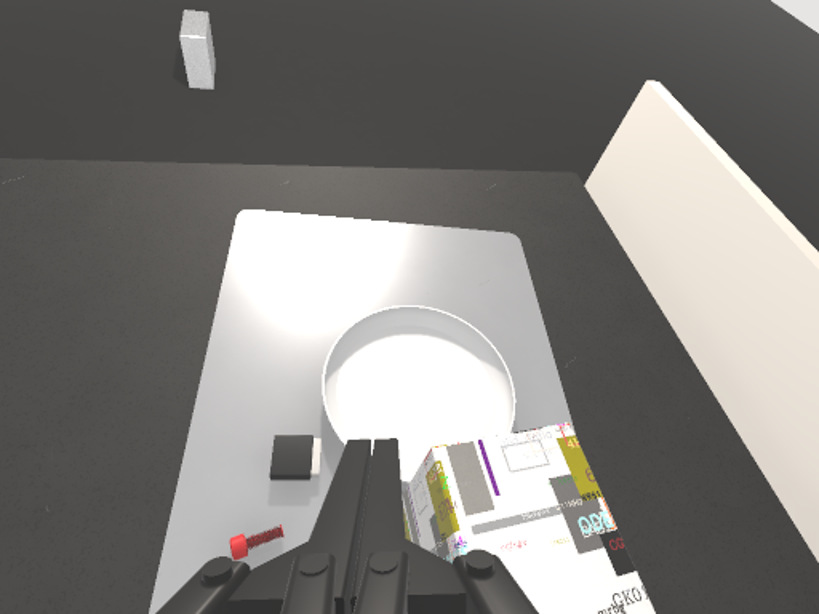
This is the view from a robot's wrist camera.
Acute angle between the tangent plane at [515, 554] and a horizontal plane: 0 degrees
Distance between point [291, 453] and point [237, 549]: 7.5 cm
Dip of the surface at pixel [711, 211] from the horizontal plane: 90 degrees
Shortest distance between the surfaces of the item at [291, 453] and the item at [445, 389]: 1.2 cm
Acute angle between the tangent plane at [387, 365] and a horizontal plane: 0 degrees
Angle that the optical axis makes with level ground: 52 degrees
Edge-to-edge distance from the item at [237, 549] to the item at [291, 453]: 3.4 cm
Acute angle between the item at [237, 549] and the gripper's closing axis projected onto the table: 21 degrees
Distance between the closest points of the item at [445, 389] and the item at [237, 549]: 7.1 cm
